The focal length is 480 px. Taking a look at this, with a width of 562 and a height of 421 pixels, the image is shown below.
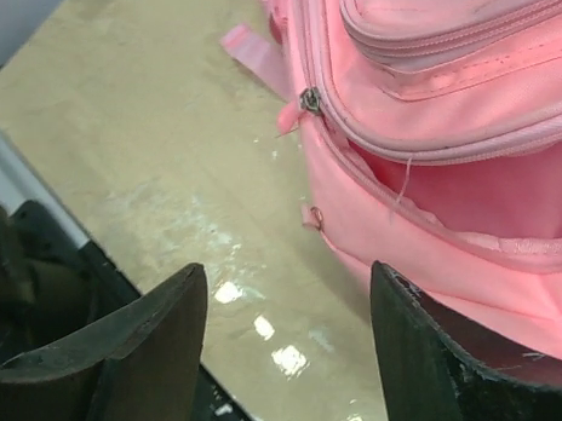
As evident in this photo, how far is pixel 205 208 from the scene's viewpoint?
0.359 meters

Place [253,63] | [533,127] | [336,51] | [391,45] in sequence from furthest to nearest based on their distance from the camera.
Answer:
[253,63] > [336,51] > [391,45] > [533,127]

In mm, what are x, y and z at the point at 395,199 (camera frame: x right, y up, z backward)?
(53, 5, -221)

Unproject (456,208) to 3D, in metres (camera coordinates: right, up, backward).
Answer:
(0.081, 0.001, -0.220)

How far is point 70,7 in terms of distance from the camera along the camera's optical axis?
0.459m

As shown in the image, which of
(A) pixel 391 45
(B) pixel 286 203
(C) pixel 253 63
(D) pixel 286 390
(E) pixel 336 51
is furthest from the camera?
(C) pixel 253 63

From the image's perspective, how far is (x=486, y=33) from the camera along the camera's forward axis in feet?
0.544

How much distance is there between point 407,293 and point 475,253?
0.128 m

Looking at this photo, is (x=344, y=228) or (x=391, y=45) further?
(x=344, y=228)

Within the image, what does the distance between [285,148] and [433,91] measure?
6.97 inches

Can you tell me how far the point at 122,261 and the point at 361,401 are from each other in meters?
0.202

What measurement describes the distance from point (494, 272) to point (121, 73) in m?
0.344

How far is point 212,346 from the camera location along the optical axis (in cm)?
32.8

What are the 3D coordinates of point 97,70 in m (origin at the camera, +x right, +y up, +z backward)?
(-0.163, 0.124, -0.427)

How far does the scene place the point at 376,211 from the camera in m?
0.226

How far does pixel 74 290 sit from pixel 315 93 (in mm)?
225

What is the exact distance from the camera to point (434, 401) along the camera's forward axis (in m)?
0.081

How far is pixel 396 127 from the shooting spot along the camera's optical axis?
195mm

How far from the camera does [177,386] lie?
11.2 cm

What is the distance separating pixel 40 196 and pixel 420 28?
34.6 cm

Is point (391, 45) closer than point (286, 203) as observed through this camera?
Yes

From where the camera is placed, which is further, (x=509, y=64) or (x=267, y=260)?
(x=267, y=260)

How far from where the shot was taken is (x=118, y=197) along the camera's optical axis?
0.383 m
